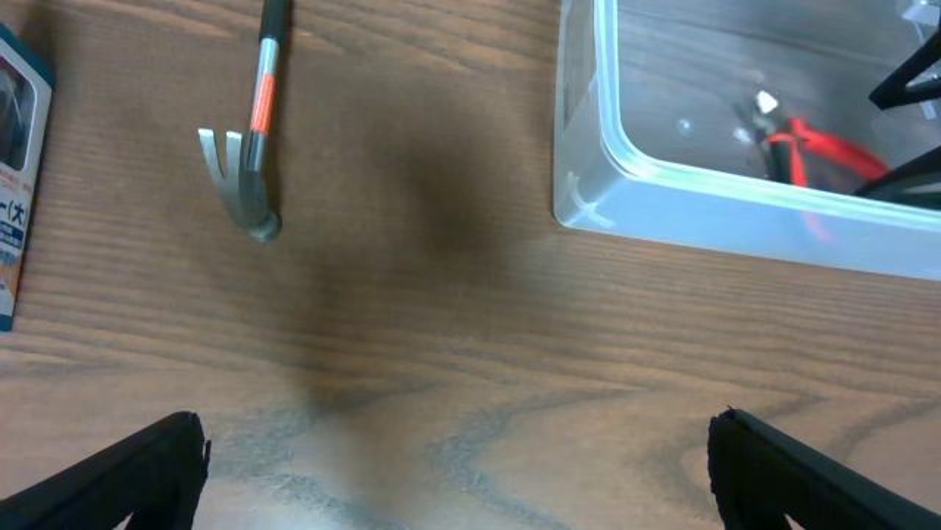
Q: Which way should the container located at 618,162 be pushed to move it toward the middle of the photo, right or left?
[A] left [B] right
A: A
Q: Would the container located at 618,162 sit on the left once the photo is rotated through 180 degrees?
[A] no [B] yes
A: B
